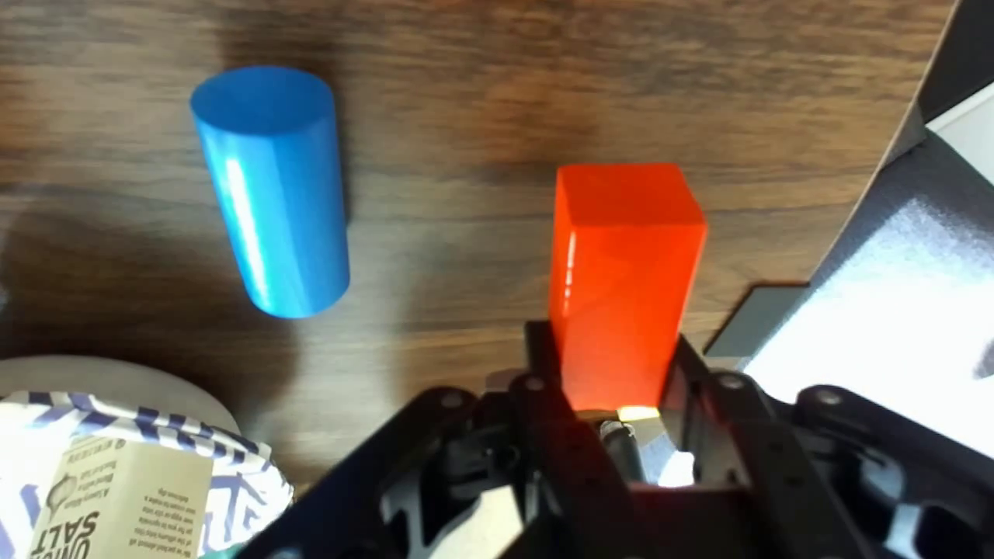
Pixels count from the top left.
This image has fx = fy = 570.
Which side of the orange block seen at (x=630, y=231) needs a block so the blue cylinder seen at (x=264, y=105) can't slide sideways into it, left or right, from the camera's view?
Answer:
left
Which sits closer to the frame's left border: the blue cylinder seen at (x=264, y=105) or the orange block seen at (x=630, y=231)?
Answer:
the blue cylinder
